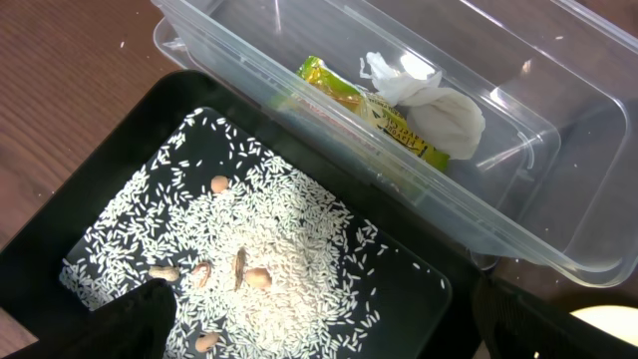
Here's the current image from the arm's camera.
The sideways correction needed to align the end effector with the tub @ <558, 150> is 0.192m right.
Looking through the camera, the tub @ <558, 150> is about 0.258m away.
